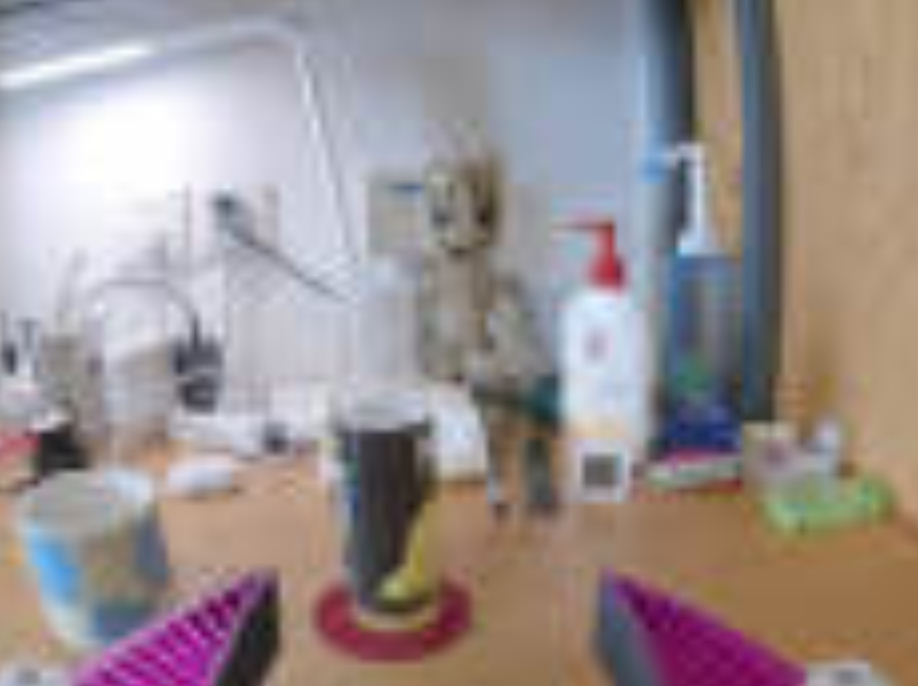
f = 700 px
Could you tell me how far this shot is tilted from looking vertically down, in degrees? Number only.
76
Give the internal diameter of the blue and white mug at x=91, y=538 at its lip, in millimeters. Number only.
77
